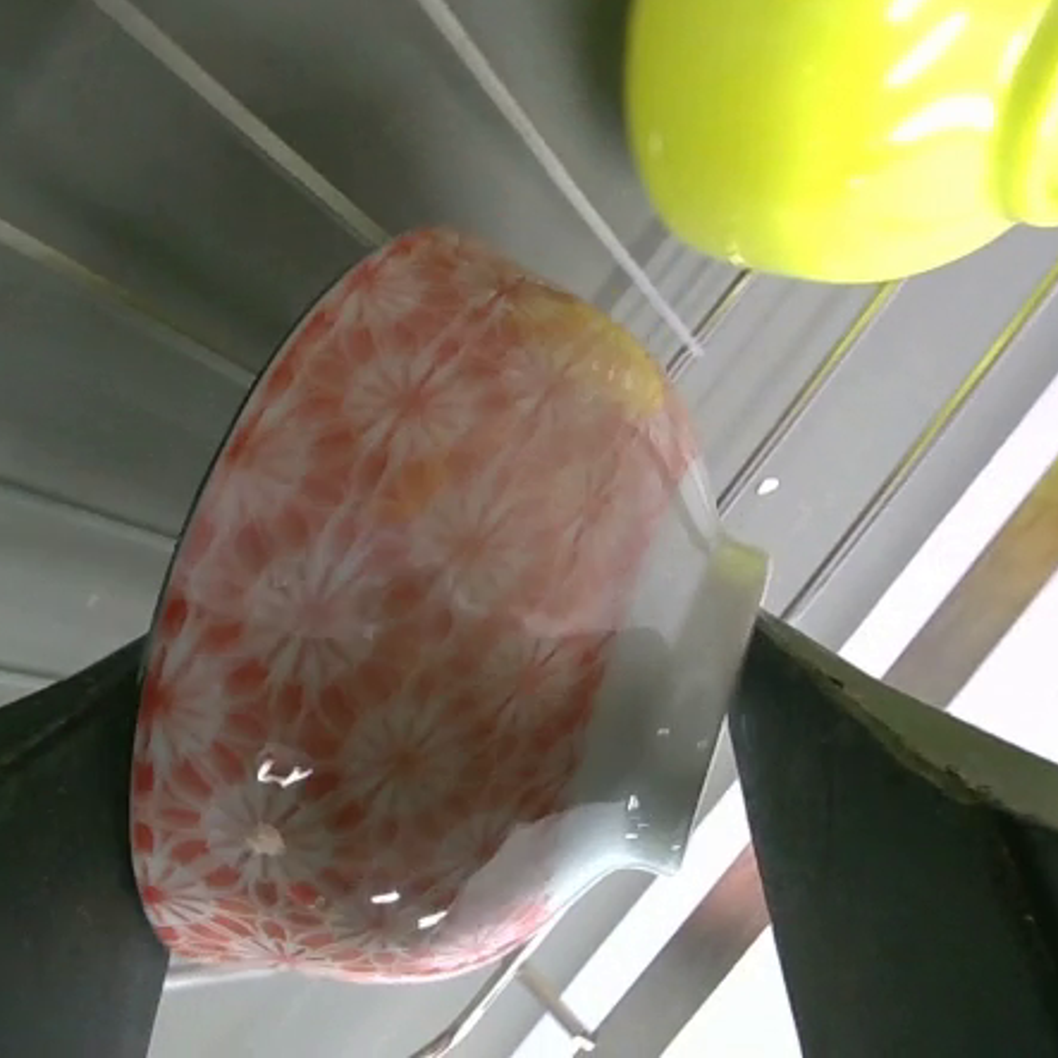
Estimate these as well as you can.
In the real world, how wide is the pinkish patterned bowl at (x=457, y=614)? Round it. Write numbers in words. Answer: six centimetres
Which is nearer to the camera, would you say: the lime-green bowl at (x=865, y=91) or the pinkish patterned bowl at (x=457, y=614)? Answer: the pinkish patterned bowl
